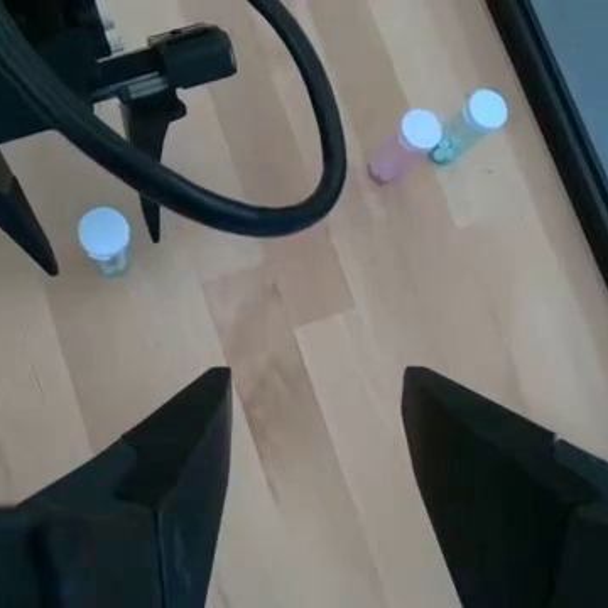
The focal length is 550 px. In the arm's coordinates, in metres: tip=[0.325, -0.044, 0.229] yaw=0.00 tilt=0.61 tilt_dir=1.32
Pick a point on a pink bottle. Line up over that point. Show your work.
Pink bottle: pixel (411, 139)
Going straight down, the gripper lands at: (211, 417)
Error right in the image ≈ 0.111 m
Error up in the image ≈ 0.164 m
Image right, in the arm's axes = (cos(yaw), sin(yaw)) = (cos(0.00), sin(0.00)) = (1.000, 0.000)
Image up, in the arm's axes = (-sin(yaw), cos(yaw)) = (0.000, 1.000)
Move = error right × image right + error up × image up = 0.111 × (1.000, 0.000) + 0.164 × (0.000, 1.000) = (0.111, 0.164) m
New position = tip + move = (0.325, -0.044) + (0.111, 0.164) = (0.436, 0.120) m
Length of the move = √(0.111² + 0.164²) = 0.198 m
Lined up before the move (within 0.02 m)? 0.198 ≥ 0.02, so no
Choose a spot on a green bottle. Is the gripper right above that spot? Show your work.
Green bottle: pixel (477, 115)
Going straight down, the gripper lands at: (211, 417)
Error right in the image ≈ 0.157 m
Error up in the image ≈ 0.185 m
Image right, in the arm's axes = (cos(yaw), sin(yaw)) = (cos(0.00), sin(0.00)) = (1.000, 0.000)
Image up, in the arm's axes = (-sin(yaw), cos(yaw)) = (0.000, 1.000)
Move = error right × image right + error up × image up = 0.157 × (1.000, 0.000) + 0.185 × (0.000, 1.000) = (0.157, 0.185) m
New position = tip + move = (0.325, -0.044) + (0.157, 0.185) = (0.482, 0.141) m
Length of the move = √(0.157² + 0.185²) = 0.243 m
Lined up (within 0.02 m)? 0.243 ≥ 0.02, so no
